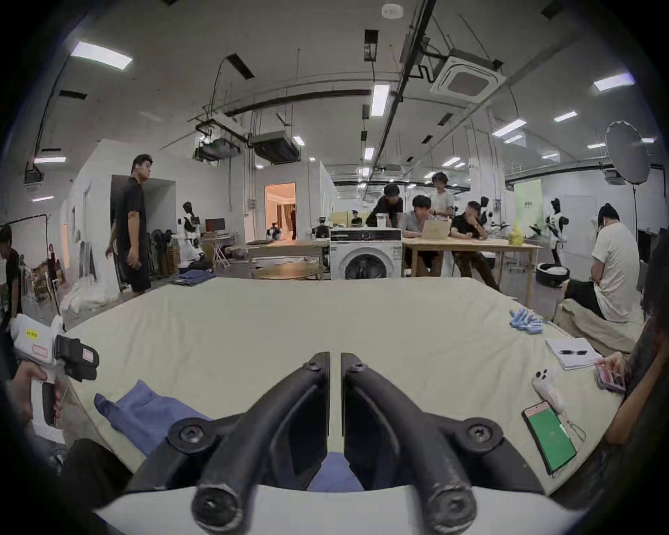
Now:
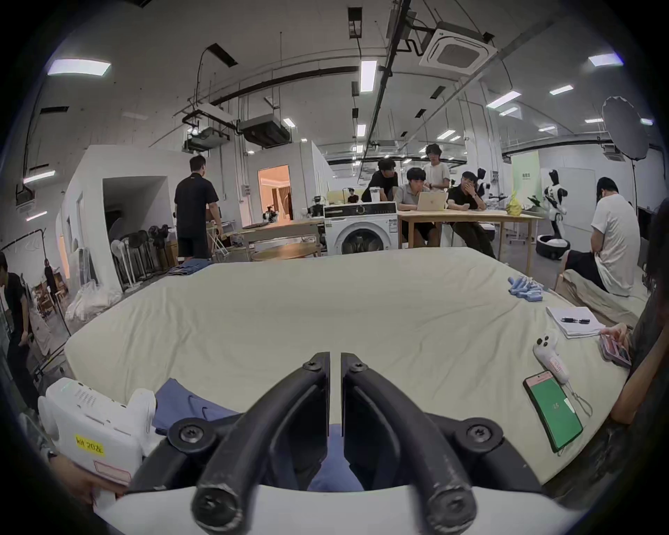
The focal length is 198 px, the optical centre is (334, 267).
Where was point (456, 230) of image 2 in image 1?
[458, 259]
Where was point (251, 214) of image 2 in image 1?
[254, 228]
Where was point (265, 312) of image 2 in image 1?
[270, 336]
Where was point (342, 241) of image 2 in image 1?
[346, 265]
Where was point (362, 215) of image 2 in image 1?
[367, 241]
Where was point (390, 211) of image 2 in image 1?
[395, 238]
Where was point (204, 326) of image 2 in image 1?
[207, 344]
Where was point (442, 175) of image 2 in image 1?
[446, 203]
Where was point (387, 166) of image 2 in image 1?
[393, 192]
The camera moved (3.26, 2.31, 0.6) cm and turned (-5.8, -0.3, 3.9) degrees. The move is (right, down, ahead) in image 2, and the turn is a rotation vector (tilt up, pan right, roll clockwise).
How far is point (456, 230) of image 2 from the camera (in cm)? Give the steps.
Match in image 1: (458, 259)
Lens distortion: too large to triangulate
Estimated depth ≈ 221.6 cm
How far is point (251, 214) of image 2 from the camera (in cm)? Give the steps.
Match in image 1: (254, 228)
Lens distortion: too large to triangulate
Estimated depth ≈ 627.1 cm
